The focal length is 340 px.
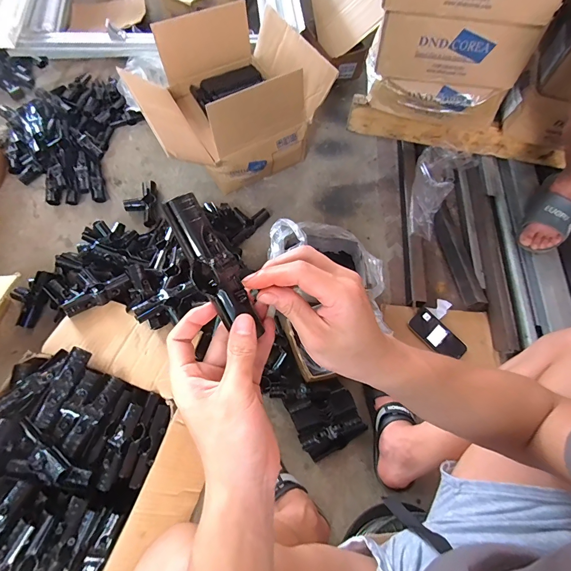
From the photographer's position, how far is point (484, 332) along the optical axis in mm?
840

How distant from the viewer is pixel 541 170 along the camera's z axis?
0.97 metres

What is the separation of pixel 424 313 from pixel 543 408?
1.690 feet

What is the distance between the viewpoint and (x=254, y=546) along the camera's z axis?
23.4 centimetres

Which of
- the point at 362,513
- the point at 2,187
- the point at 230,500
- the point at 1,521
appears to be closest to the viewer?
the point at 230,500

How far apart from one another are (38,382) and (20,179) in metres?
0.65

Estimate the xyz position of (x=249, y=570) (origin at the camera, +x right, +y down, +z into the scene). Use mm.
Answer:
(-24, 193, 228)

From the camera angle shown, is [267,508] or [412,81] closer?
[267,508]

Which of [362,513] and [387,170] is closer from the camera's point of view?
[362,513]

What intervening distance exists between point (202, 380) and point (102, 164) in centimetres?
95.7

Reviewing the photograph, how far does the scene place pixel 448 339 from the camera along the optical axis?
32.38 inches

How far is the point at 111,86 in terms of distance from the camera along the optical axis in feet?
3.57

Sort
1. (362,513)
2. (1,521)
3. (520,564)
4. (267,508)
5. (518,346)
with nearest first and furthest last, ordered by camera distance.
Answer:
1. (267,508)
2. (520,564)
3. (1,521)
4. (362,513)
5. (518,346)

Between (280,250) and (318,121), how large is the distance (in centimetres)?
59.5

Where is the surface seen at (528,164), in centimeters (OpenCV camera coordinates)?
(71.0, -35.4, 98.4)

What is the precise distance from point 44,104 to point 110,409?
0.92 metres

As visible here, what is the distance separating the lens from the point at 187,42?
0.92 metres

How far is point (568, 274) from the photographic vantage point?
34.67 inches

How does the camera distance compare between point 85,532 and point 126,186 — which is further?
point 126,186

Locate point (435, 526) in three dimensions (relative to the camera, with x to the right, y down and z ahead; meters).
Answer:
(0.214, 0.344, 0.480)

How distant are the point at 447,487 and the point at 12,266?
1045mm

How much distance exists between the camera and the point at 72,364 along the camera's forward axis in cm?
57.8

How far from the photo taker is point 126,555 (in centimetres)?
52.8
